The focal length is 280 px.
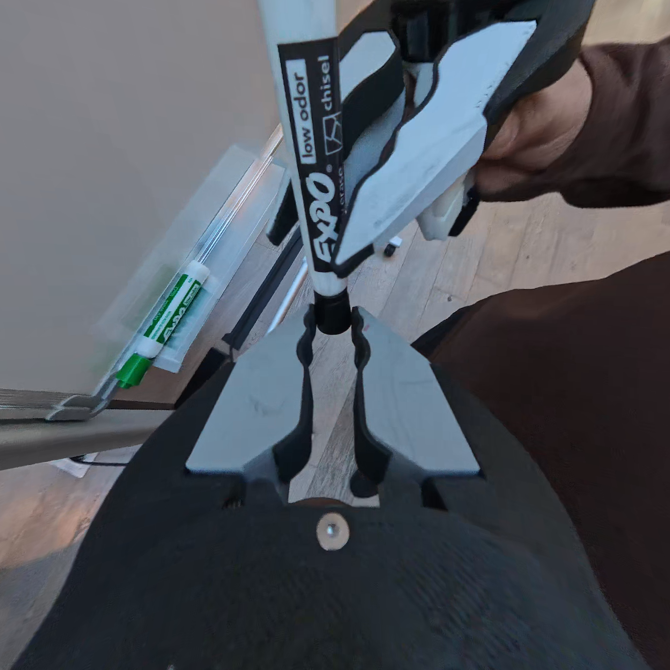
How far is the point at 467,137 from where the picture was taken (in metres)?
0.087

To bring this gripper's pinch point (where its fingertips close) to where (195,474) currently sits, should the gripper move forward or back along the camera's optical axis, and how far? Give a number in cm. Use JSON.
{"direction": "back", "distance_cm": 8.9}

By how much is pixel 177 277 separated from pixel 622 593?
0.349 meters

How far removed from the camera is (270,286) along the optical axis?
1.234 meters

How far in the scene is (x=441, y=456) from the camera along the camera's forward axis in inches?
2.61

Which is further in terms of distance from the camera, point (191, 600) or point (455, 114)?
point (455, 114)

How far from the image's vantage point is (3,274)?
0.453 feet

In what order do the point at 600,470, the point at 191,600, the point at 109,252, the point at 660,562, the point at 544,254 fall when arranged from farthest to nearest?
1. the point at 544,254
2. the point at 109,252
3. the point at 600,470
4. the point at 660,562
5. the point at 191,600

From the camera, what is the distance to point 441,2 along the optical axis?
0.108m

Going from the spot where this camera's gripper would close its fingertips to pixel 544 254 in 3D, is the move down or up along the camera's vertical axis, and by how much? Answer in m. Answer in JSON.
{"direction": "up", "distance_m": 0.378}

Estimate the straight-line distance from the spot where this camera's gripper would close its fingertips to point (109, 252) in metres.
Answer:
0.160

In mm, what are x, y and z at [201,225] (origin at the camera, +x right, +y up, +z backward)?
(-127, 103, -266)

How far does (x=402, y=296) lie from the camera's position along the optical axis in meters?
1.269

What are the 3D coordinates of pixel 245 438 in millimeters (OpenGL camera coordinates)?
(-22, -26, -70)

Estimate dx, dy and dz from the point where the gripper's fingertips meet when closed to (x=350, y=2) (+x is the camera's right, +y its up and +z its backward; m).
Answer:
(0.019, 0.392, -0.192)

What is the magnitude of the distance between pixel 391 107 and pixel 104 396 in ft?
0.938

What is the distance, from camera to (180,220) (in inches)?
9.34

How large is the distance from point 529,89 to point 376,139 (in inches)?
2.43

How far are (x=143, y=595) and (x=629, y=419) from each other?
0.699 feet

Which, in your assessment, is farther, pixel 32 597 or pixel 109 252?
pixel 32 597

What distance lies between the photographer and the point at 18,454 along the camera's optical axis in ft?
0.550

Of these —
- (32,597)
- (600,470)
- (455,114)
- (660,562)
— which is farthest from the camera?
(32,597)

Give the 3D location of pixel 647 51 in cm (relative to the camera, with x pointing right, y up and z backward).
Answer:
(15.9, 14.4, -14.3)

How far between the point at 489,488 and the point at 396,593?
0.098 feet

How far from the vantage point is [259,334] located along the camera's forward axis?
1173 millimetres

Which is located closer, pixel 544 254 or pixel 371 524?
pixel 371 524

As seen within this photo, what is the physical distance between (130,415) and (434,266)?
1301 millimetres
